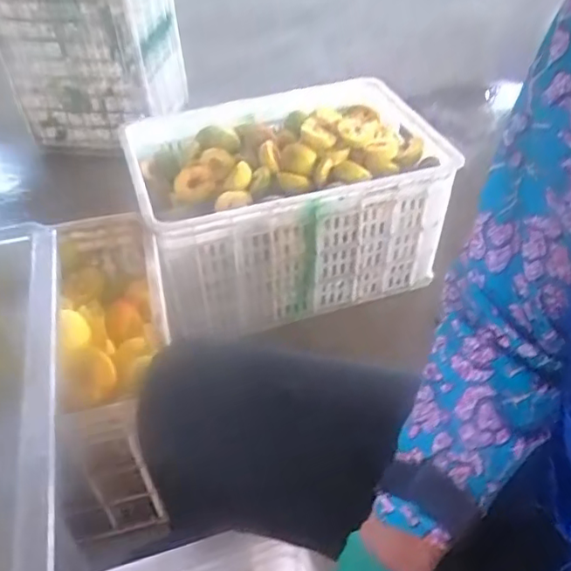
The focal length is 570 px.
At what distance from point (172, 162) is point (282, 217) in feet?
0.928

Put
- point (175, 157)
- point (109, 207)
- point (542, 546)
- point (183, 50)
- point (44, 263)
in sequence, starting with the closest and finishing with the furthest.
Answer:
point (542, 546) → point (44, 263) → point (175, 157) → point (183, 50) → point (109, 207)

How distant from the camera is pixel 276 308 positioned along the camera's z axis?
101.8 cm

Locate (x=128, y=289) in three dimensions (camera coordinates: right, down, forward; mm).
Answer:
(-221, 6, 804)

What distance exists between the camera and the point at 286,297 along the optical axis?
1.006 m

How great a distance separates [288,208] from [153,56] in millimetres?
556

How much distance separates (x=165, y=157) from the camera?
101.4 centimetres

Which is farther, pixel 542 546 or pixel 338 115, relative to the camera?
pixel 338 115

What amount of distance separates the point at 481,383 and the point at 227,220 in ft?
1.828

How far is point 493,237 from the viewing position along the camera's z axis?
330 mm

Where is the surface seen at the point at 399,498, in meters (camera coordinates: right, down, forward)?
(0.068, 0.127, 0.339)

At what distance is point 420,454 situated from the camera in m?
0.346

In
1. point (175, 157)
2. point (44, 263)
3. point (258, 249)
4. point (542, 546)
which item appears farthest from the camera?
point (175, 157)

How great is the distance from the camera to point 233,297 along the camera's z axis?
970 millimetres

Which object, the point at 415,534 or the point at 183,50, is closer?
the point at 415,534

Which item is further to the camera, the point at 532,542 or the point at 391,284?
the point at 391,284

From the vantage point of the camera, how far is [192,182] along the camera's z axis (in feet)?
3.071

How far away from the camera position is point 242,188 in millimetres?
916

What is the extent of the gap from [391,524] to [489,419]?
0.280ft

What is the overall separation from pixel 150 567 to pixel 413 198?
0.665 meters

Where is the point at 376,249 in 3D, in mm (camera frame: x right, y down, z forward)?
(158, -63, 984)

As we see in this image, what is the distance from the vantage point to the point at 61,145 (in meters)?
1.443

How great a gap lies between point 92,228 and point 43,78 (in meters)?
0.661
